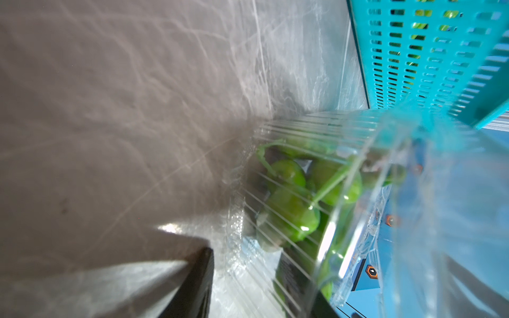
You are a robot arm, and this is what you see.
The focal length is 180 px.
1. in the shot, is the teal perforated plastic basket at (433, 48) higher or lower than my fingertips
higher
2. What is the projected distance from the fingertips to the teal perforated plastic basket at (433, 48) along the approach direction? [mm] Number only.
81
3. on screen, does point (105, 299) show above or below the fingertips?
below
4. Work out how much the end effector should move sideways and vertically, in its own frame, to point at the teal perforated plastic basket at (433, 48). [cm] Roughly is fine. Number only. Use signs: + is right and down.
13, -10
